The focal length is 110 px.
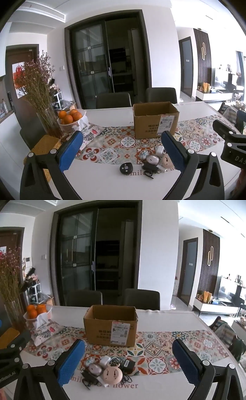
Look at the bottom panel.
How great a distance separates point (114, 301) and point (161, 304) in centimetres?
149.7

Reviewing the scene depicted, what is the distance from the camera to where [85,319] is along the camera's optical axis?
43.8 centimetres

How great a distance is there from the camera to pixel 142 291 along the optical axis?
1052 mm

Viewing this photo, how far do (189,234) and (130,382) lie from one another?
12.691ft

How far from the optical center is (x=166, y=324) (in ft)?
2.258

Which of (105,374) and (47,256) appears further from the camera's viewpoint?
(47,256)

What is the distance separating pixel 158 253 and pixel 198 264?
170.7 centimetres

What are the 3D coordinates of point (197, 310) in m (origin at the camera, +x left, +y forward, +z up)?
(-1.969, 2.362, -0.233)

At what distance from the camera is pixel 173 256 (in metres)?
1.469

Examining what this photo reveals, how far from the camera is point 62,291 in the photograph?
1.856 metres

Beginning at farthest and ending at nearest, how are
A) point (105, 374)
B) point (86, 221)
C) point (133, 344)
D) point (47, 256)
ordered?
1. point (47, 256)
2. point (86, 221)
3. point (133, 344)
4. point (105, 374)

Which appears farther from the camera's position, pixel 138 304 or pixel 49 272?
pixel 49 272

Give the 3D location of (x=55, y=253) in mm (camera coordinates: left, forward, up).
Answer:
(1246, 1573, 876)

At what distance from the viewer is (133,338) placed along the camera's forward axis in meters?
0.460

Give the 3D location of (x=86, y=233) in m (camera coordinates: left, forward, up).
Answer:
(0.618, 1.487, 1.129)

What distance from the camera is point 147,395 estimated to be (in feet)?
0.833

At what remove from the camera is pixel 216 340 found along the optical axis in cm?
46.9

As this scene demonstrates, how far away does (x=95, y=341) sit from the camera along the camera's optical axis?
481 millimetres

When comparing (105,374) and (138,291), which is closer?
(105,374)

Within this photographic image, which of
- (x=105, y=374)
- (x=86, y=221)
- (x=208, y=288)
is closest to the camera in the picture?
(x=105, y=374)

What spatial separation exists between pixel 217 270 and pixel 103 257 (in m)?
3.181

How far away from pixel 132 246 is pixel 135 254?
19.8cm

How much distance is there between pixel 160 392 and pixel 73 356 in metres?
0.369
